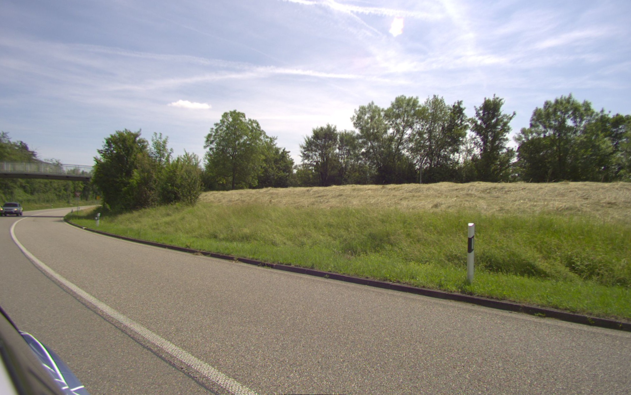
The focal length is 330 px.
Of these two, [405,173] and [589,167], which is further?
[405,173]

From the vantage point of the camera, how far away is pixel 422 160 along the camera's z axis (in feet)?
116

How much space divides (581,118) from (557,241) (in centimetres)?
3238

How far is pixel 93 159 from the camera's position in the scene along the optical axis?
3815cm

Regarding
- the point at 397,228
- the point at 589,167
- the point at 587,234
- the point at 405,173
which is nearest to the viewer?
the point at 587,234

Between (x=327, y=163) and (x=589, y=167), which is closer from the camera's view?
(x=589, y=167)

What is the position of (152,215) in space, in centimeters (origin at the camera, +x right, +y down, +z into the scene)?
(-1155, 137, 2404)

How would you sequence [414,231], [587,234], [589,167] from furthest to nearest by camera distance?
[589,167]
[414,231]
[587,234]

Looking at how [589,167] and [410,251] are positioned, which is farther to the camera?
[589,167]

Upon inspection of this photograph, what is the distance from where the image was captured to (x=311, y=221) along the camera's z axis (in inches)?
494

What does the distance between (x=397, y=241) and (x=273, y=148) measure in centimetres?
5070

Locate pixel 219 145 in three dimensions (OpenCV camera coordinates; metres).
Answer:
(-11.34, -6.17, 40.93)

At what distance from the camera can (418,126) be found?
37.2 metres

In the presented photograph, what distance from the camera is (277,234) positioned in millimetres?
11716

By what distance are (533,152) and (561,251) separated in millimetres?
31113

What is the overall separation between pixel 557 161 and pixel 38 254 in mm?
38928

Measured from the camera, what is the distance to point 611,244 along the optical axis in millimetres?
6639

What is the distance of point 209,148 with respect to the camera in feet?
131

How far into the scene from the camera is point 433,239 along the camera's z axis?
866cm

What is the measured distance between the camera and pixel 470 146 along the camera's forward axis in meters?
34.6

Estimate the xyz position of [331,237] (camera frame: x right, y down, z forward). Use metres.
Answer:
(0.71, 1.34, 10.93)

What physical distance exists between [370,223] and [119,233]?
13.1 metres

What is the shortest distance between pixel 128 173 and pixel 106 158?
2.46 meters
